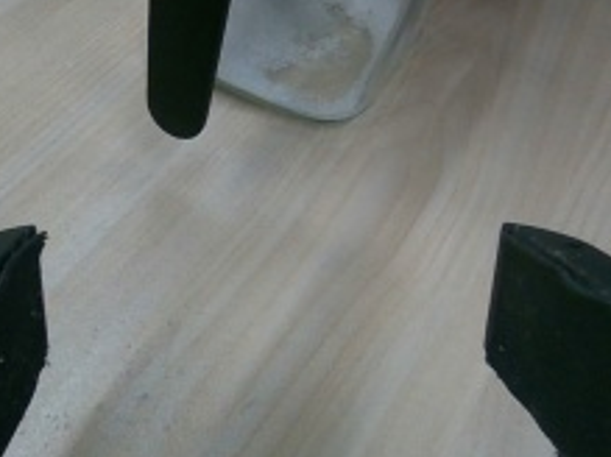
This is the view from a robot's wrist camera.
Please identify which of the spot at pixel (509,436) and the spot at pixel (548,163) is nearest the camera.

The spot at pixel (509,436)

Please identify which of the spot at pixel (224,68) and the spot at pixel (361,358) is nearest the camera.

The spot at pixel (361,358)

Please identify which of the spot at pixel (352,207) and the spot at pixel (500,96) is nearest the camera.

The spot at pixel (352,207)

Tell me how far into the scene the spot at pixel (400,277) sits, measured from the camera. I need it in meters.

0.16 meters

Measure the straight-line distance from the spot at pixel (548,163) to the spot at pixel (400,277). I need it in meters.

0.07 meters

